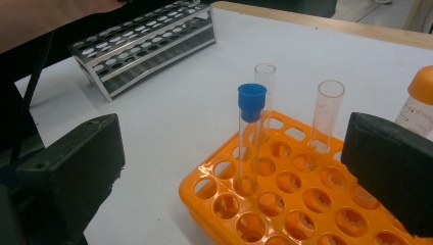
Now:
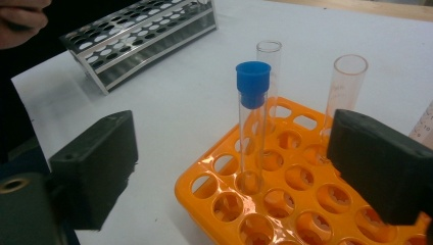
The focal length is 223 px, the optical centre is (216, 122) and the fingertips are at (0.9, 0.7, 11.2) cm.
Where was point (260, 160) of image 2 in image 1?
[255, 166]
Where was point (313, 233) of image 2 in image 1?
[300, 231]
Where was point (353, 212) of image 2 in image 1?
[333, 212]
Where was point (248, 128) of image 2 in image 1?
[246, 138]
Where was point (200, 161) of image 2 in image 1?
[202, 166]
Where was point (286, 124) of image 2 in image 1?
[278, 134]
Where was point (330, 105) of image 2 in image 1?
[315, 120]
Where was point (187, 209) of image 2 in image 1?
[190, 208]
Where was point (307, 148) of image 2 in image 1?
[297, 157]
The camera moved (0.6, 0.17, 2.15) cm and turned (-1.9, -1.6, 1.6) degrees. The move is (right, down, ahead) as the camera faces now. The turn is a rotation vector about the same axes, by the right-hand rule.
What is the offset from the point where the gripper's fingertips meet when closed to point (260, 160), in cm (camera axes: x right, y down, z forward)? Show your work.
In image 1: (255, 166)
Lens distortion: small
Corrected for the turn = (255, 166) rotated by (1.9, 1.6, -1.6) degrees = (262, 157)
Shift in y = 157 − 160 = -3 px, too small to triangulate
Depth ≈ 13.5 cm
Right of the camera = (x − centre x) × depth ÷ focal length = (260 − 216) × 13.5 ÷ 223 = 2.7 cm
Down from the camera = (y − centre y) × depth ÷ focal length = (160 − 122) × 13.5 ÷ 223 = 2.3 cm
From the fingertips = (right, down, depth) − fingertips = (2.7, 2.3, 13.5) − (0.9, 0.7, 11.2) = (1.8, 1.6, 2.3) cm
Between the fingers? no
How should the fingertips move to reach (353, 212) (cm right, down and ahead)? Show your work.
In image 1: (333, 212)
Lens distortion: small
Corrected for the turn = (333, 212) rotated by (1.9, 1.6, -1.6) degrees = (342, 201)
Shift in x = 342 − 353 = -11 px
Pixels from centre = 342 − 216 = 126 px
Depth = (focal length × move right − pixels from centre × move ahead) ÷ shift = (223 × 0.6 − 126 × 2.15) ÷ (-11) = (133.8 − 270.9) ÷ (-11) = -137.1 ÷ (-11) = 12.5 cm
Right of the camera = (x − centre x) × depth ÷ focal length = (353 − 216) × 12.5 ÷ 223 = 7.7 cm
Down from the camera = (y − centre y) × depth ÷ focal length = (212 − 122) × 12.5 ÷ 223 = 5.0 cm
From the fingertips = (right, down, depth) − fingertips = (7.7, 5.0, 12.5) − (0.9, 0.7, 11.2) = (6.8, 4.3, 1.3) cm
Between the fingers? no
